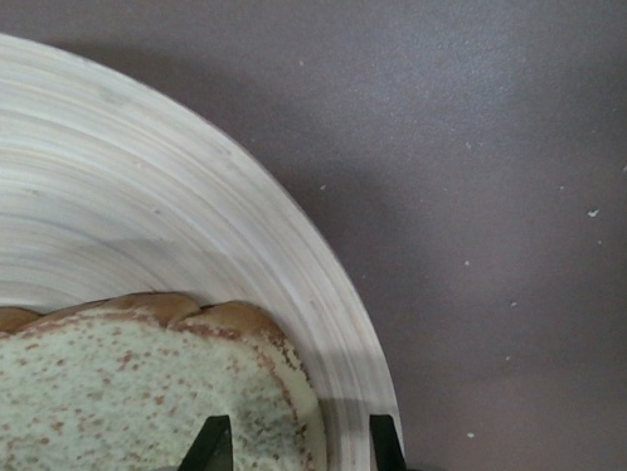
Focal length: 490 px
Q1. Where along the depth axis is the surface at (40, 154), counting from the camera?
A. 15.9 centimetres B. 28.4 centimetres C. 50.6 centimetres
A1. A

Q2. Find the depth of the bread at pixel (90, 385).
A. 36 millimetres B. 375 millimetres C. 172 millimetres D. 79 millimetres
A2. C

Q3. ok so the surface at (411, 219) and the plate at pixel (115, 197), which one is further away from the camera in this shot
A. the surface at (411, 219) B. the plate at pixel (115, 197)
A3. A

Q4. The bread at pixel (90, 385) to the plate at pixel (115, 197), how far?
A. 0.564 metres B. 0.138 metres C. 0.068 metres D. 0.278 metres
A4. C

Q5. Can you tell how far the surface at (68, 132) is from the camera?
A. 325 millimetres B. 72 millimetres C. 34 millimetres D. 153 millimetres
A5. D

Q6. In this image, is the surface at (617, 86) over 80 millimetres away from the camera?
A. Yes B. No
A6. A

